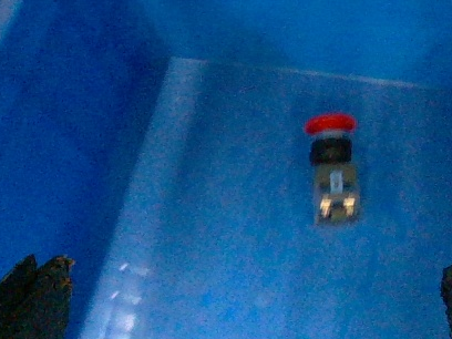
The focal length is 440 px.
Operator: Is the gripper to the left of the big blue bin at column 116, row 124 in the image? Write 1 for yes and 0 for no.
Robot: 0
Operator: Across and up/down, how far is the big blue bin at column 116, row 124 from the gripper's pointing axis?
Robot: It's 4 inches left and 3 inches down.
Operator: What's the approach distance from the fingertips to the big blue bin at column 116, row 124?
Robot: Around 11 inches to go.
